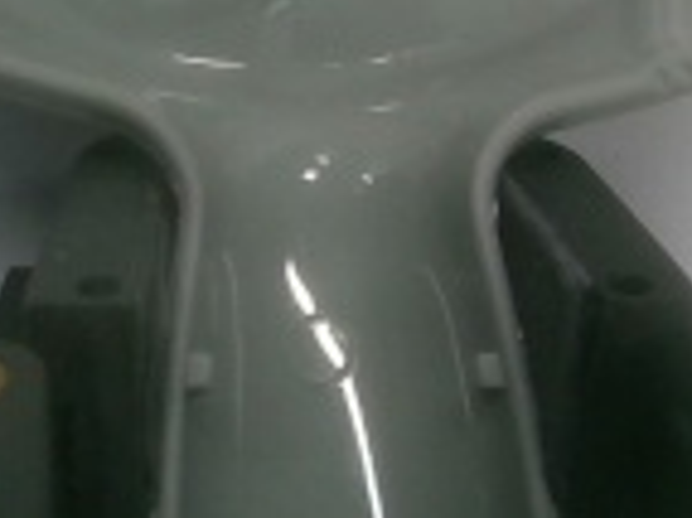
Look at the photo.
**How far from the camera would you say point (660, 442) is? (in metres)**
Around 0.076m

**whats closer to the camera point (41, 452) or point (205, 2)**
Point (41, 452)

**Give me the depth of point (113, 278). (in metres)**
Around 0.074m

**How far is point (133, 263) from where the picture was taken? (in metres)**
Around 0.076m

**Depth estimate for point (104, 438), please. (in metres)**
Around 0.073m

